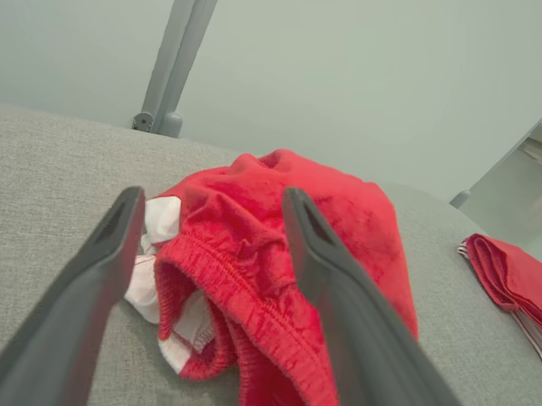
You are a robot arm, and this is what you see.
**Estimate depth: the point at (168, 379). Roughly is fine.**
roughly 18 cm

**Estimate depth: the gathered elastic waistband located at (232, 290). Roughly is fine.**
roughly 16 cm

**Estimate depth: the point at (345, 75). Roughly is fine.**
roughly 75 cm

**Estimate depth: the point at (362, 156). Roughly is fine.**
roughly 93 cm

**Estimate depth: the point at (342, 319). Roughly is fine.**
roughly 7 cm

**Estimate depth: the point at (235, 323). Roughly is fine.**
roughly 16 cm

